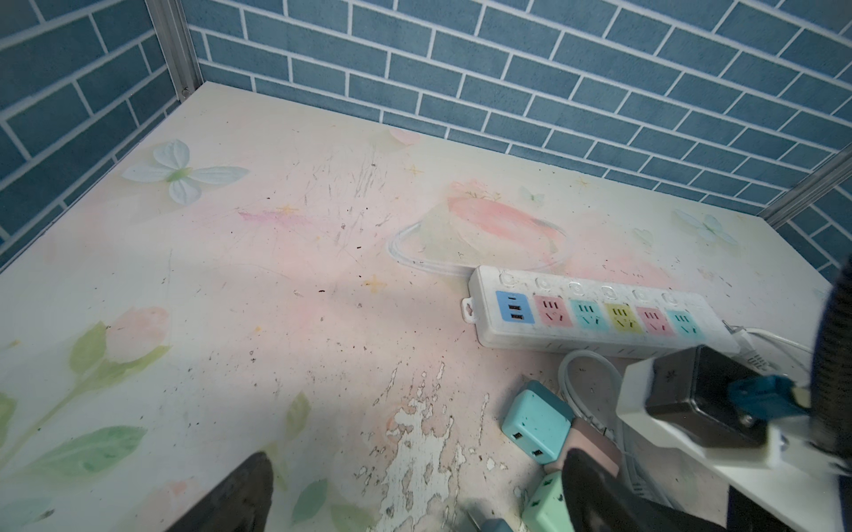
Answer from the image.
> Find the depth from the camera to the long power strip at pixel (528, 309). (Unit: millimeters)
295 millimeters
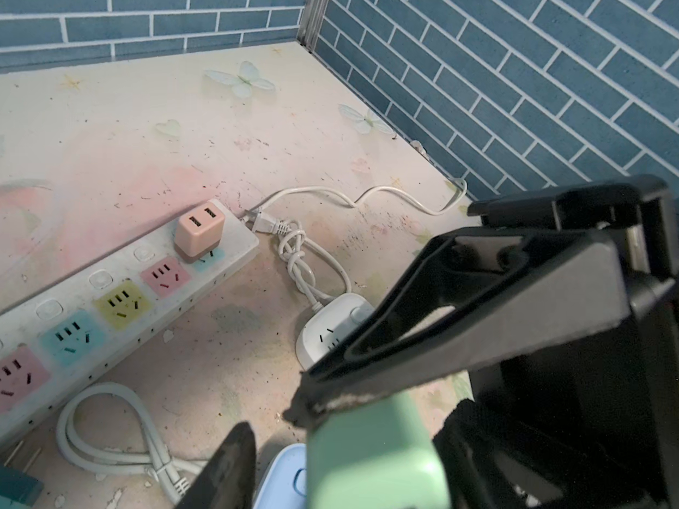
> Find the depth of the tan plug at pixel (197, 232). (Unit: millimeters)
344 millimeters
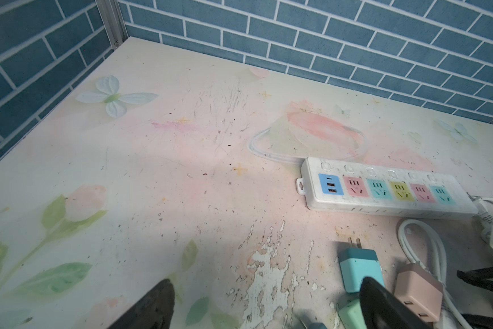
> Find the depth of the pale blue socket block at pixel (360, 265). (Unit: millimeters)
230 millimeters
